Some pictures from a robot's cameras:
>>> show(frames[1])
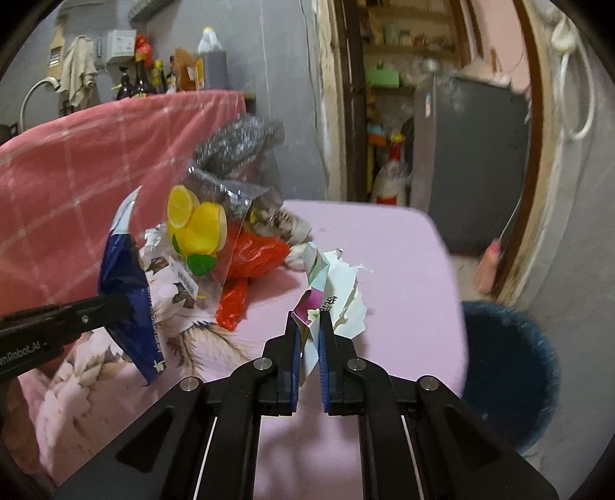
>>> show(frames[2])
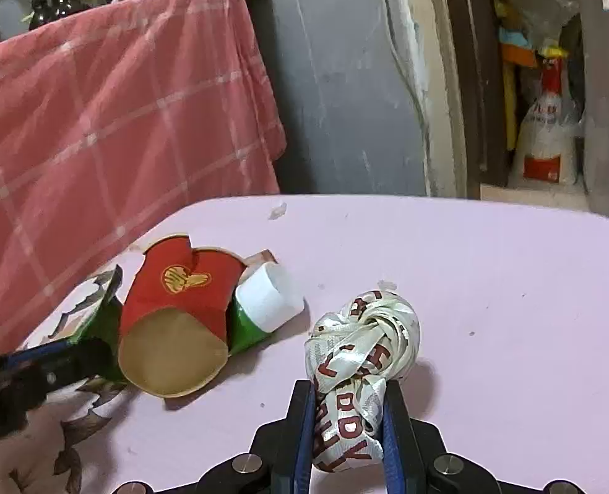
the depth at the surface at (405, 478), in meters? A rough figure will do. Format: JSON {"result_m": 0.07}
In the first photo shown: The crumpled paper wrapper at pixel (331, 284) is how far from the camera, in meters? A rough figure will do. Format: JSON {"result_m": 0.13}
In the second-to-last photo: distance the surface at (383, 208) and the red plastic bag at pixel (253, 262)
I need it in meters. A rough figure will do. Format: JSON {"result_m": 0.27}
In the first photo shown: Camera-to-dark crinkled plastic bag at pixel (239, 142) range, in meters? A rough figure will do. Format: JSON {"result_m": 0.20}
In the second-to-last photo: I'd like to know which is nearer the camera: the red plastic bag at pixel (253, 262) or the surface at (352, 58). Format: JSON {"result": "red plastic bag at pixel (253, 262)"}
